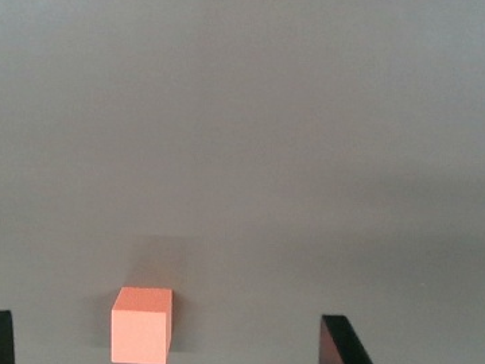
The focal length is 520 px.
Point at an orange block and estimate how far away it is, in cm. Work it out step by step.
Location: (143, 308)
Edge pixels: (139, 363), (143, 289)
Apparent size = √((143 - 139)² + (363 - 289)²) = 74 px
Actual size ≈ 8.0 cm
Distance from the camera = focal length · actual size / apparent size = 520 · 8.0 / 74 = 56.2 cm
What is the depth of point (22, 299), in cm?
62.7
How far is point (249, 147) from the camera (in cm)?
58.6
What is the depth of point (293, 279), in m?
0.61
